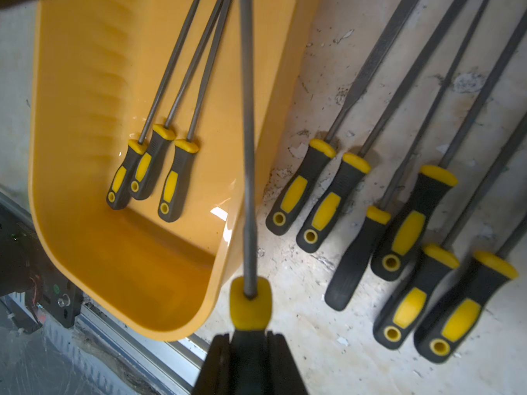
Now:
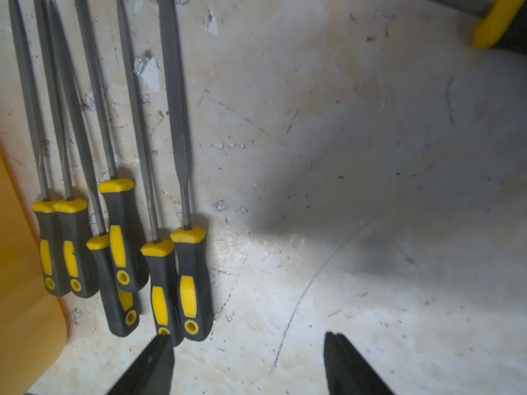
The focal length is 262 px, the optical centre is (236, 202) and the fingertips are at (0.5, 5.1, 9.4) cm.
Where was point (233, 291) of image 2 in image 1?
[486, 335]
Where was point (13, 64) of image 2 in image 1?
out of view
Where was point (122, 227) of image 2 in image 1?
[426, 218]
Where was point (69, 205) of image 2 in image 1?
[365, 163]
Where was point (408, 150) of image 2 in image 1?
out of view
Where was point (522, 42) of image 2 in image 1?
out of view
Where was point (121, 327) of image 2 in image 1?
[343, 300]
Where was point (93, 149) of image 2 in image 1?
[421, 126]
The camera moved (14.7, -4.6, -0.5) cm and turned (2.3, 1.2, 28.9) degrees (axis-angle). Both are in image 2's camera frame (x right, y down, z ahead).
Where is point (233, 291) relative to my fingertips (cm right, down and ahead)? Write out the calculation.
In image 1: (486, 335)
Lens distortion: small
Corrected for the turn = (486, 335) rotated by (-2.3, -1.2, -28.9) degrees = (513, 209)
Shift in x = 513 − 233 = 280 px
Pixels from centre = 513 − 236 = 277 px
Depth = (focal length × move right − pixels from centre × move ahead) / shift = (262 × 14.7 − 277 × (-0.5)) / 280 = (3851.4 − (-138.5)) / 280 = 3989.9 / 280 = 14.2 cm
Right of the camera ≈ -0.1 cm
Down from the camera ≈ 4.5 cm
Offset = (right, down, depth) − fingertips = (-0.1, 4.5, 14.2) − (0.5, 5.1, 9.4) = (-0.6, -0.6, 4.8) cm
Would the fingertips close on that exact spot? no
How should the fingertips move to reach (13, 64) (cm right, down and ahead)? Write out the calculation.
In image 1: out of view, so can't triangulate
Depth by eye ≈ 15.0 cm
Right of the camera ≈ -12.9 cm
Down from the camera ≈ -7.4 cm
Offset = (right, down, depth) − fingertips = (-12.9, -7.4, 15.0) − (0.5, 5.1, 9.4) = (-13.4, -12.5, 5.6) cm
Would the fingertips close on that exact spot? no
